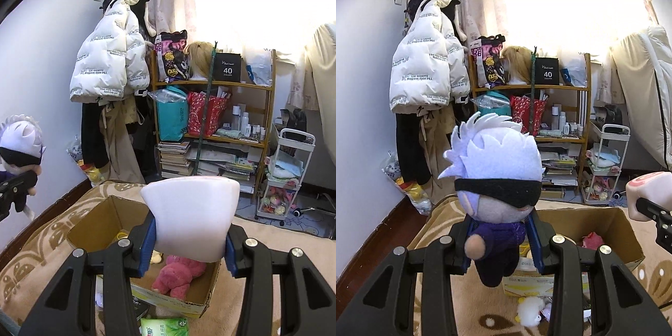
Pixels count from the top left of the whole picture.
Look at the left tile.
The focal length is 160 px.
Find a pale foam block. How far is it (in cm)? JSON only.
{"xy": [191, 214], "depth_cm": 9.1}
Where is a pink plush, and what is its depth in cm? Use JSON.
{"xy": [181, 274], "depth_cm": 22.5}
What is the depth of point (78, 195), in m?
1.091
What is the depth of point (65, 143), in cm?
89.9
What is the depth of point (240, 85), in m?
0.716
